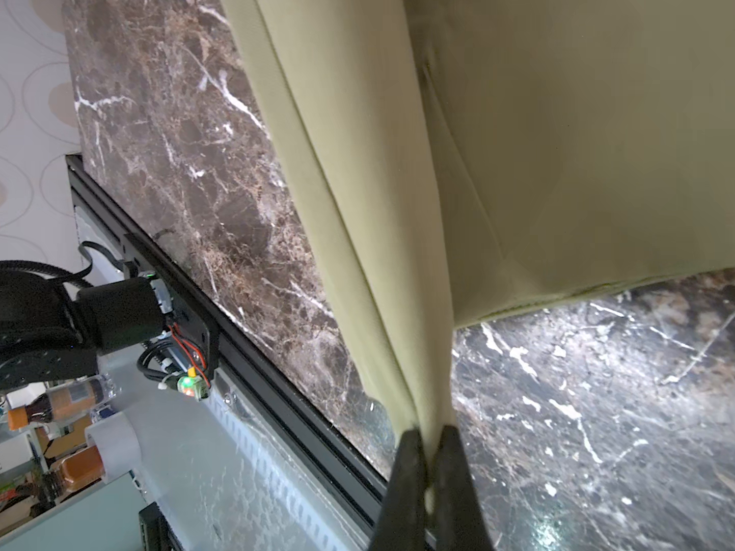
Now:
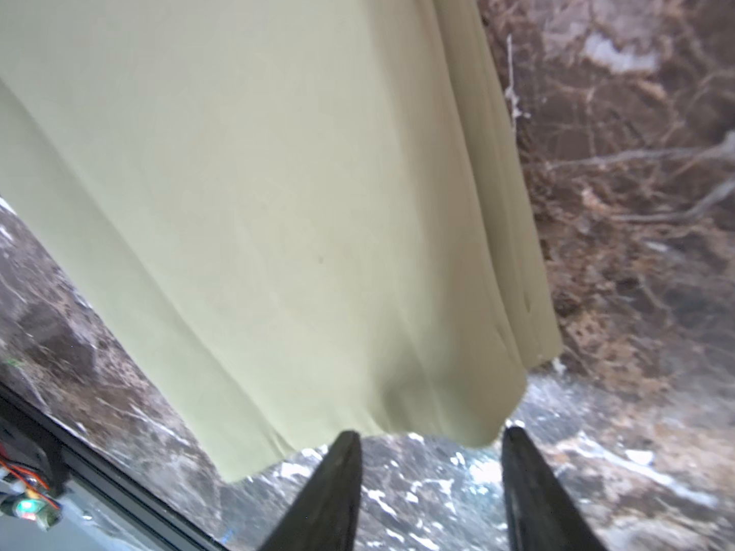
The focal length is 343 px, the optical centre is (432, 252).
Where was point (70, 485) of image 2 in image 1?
[218, 371]
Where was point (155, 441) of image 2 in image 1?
[302, 317]
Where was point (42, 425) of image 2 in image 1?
[209, 313]
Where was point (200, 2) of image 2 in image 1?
out of view
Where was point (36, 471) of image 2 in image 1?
[199, 350]
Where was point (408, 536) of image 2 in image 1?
[546, 404]
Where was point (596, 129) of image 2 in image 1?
out of view
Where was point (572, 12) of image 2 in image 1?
out of view
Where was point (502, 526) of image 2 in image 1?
[669, 378]
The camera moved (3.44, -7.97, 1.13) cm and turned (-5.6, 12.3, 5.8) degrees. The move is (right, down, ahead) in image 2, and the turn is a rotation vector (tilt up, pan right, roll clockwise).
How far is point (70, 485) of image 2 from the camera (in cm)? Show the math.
In image 1: (218, 371)
Lens distortion: small, but non-square pixels can throw off triangulation
Estimated depth ≈ 28.8 cm
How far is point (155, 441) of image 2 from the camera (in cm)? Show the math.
In image 1: (302, 317)
Lens distortion: small, but non-square pixels can throw off triangulation
Estimated depth ≈ 21.8 cm
